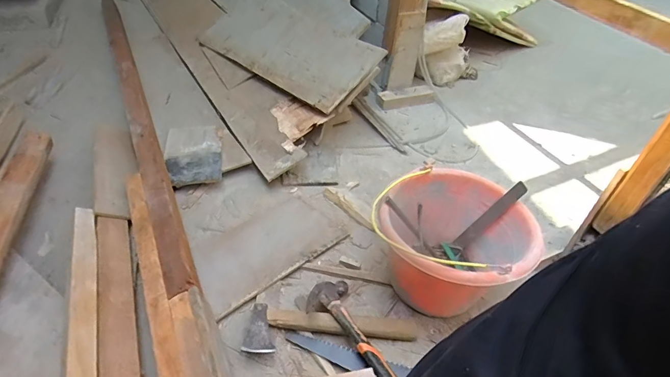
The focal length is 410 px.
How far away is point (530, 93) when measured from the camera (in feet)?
5.148

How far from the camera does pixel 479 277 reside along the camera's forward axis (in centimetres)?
64.4

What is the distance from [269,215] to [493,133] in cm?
74.7

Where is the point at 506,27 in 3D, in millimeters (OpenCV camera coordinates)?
(708, -666, 1676)

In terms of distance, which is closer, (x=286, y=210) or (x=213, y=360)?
(x=213, y=360)

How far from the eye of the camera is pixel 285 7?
1463 millimetres

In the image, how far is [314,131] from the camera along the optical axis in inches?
44.59

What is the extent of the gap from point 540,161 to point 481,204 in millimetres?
483

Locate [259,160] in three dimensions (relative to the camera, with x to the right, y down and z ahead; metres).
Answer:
(-0.199, -0.074, 1.066)

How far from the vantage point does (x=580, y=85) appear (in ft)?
4.773

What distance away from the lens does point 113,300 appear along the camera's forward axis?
719 millimetres

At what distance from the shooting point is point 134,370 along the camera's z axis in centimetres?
64.5

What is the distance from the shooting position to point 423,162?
1143mm

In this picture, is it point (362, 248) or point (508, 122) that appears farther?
point (508, 122)

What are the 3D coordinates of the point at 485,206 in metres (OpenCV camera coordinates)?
(0.313, 0.038, 0.845)

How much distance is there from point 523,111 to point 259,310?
1.141 meters

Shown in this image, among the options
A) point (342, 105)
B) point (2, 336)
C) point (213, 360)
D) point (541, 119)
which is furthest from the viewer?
point (541, 119)

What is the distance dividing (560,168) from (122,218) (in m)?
1.141

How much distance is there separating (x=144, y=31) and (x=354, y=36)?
103.3cm

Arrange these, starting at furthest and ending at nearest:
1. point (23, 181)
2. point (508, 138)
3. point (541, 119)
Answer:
point (541, 119) > point (508, 138) > point (23, 181)

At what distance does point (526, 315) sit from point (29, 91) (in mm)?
1583

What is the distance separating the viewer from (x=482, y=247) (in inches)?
33.48

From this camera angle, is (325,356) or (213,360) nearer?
(213,360)
